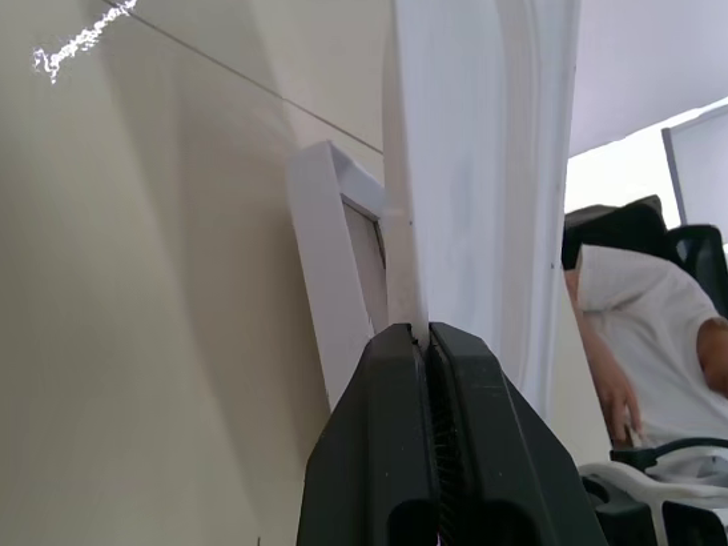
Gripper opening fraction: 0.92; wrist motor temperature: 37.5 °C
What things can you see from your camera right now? I can see a black gripper, a white panel-like object between its jaws, another white box-like object behind it, and part of a person in a white shirt.
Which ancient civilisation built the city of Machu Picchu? Machu Picchu was built by the Inca in the 15th century.
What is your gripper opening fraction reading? It reads 0.92.
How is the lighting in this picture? The view is fairly well lit, with soft shadows and a blown-out bright patch on the right.
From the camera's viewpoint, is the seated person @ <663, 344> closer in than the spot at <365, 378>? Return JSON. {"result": false}
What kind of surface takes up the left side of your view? A smooth, pale beige surface with a thin dark seam
